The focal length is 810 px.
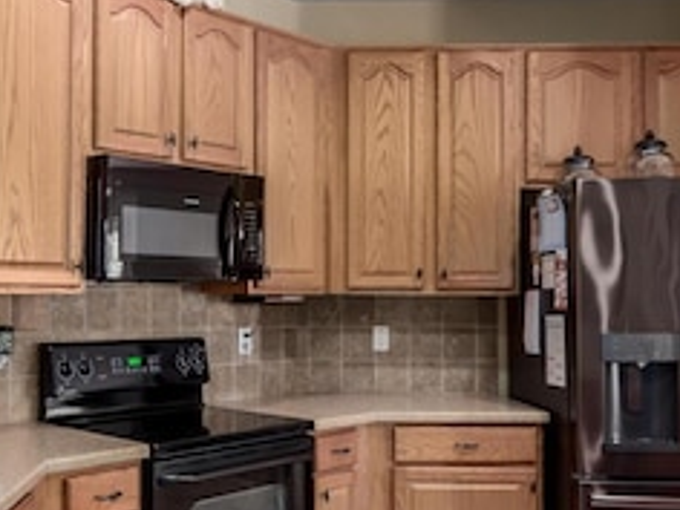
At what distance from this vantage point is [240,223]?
2908 mm

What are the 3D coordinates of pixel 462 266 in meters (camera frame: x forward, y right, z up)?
(3.43, 0.47, -0.05)

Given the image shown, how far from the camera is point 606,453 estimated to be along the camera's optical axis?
116 inches

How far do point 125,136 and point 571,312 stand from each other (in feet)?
5.47

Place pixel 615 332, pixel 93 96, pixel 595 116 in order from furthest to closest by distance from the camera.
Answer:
pixel 595 116 > pixel 615 332 > pixel 93 96

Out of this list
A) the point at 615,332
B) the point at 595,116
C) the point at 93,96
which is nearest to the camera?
the point at 93,96

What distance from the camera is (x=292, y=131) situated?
3.22 metres

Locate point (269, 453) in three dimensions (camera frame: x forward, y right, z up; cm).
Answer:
(260, -24, -64)

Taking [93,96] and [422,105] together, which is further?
[422,105]

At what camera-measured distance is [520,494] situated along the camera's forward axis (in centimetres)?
318

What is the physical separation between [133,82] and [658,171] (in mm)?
2019

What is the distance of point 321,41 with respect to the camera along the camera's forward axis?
3415mm

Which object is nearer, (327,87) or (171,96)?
(171,96)

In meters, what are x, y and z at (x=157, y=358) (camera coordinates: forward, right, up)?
(2.93, -0.68, -0.38)

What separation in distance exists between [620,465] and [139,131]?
78.7 inches

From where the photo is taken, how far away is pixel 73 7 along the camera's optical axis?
96.7 inches

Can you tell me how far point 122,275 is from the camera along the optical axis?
250cm

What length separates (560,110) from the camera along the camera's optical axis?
3506 millimetres

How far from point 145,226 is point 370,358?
1.44 metres

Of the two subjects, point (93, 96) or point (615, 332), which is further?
point (615, 332)

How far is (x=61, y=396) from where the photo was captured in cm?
260

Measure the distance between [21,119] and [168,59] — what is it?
2.08 feet

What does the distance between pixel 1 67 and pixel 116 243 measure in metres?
0.62
